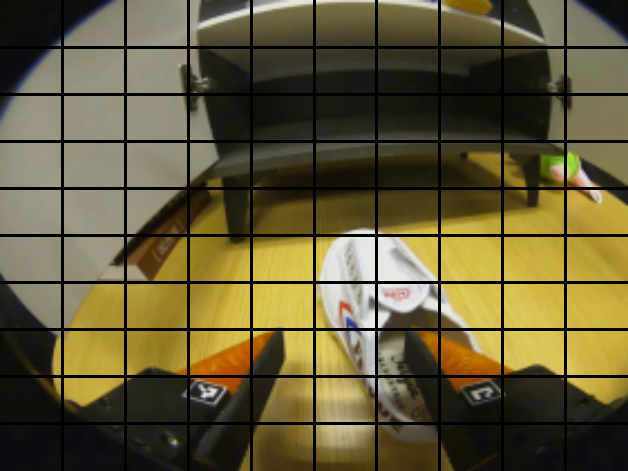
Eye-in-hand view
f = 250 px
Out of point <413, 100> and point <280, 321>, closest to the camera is point <280, 321>.
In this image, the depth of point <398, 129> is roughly 28.4 centimeters.
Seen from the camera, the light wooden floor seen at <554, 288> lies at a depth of 16.1 centimeters.
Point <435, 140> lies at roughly 22.8 centimeters from the camera.
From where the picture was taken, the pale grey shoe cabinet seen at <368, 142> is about 24.0 centimeters away.
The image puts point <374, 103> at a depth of 42.8 centimeters.
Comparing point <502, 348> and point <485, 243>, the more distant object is point <485, 243>.
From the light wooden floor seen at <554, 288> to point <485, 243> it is 11.0 centimeters.
